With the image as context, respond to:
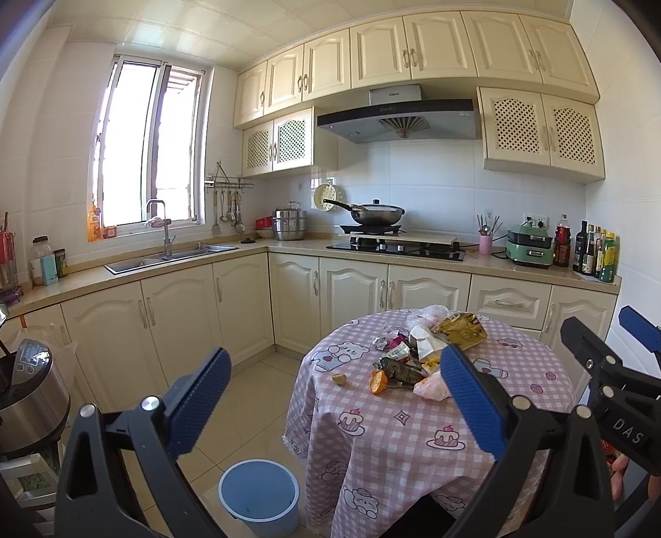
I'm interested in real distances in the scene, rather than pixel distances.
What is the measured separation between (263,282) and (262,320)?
266 millimetres

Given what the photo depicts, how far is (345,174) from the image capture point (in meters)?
1.919

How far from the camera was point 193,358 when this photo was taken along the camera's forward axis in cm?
123.8

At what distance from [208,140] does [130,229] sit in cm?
92.4

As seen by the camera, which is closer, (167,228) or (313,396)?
(313,396)

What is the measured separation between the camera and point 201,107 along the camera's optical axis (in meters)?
1.674

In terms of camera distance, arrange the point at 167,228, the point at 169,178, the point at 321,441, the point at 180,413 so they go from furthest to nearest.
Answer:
the point at 169,178 > the point at 167,228 > the point at 321,441 > the point at 180,413

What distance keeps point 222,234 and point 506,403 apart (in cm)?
216.9

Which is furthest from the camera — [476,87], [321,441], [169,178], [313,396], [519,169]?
[169,178]

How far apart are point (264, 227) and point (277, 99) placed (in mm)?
1067

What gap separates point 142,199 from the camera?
1449 mm

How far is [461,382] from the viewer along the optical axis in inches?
3.65

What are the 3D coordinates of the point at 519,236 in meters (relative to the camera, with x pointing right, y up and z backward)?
(0.925, 0.164, -1.021)

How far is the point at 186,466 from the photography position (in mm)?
767

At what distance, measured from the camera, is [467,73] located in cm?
94.1

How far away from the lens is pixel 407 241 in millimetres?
1399

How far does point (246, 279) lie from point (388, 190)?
1147 mm

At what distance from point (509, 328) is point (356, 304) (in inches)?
34.94

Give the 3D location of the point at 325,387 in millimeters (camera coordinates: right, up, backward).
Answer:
(-10, -209, -422)

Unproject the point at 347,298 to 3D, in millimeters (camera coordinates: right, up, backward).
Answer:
(94, -164, -1428)

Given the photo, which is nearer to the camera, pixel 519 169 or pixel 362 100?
pixel 519 169

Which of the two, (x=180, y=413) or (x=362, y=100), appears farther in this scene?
(x=362, y=100)

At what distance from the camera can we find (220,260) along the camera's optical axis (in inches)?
53.76
